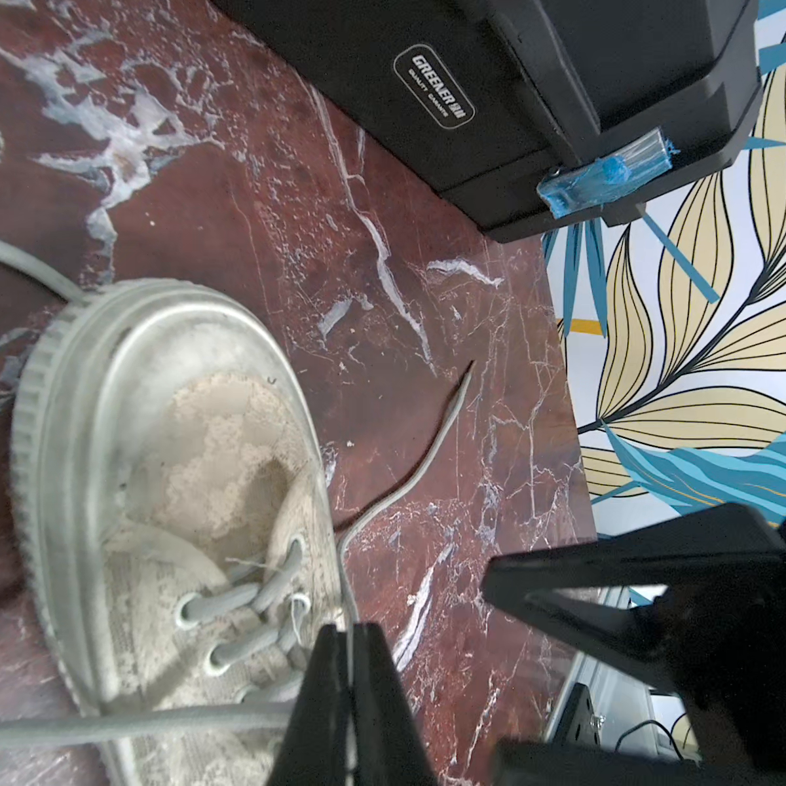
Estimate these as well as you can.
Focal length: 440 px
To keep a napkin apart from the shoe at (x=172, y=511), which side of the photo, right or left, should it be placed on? right
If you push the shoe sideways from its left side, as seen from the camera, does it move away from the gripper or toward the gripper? toward the gripper
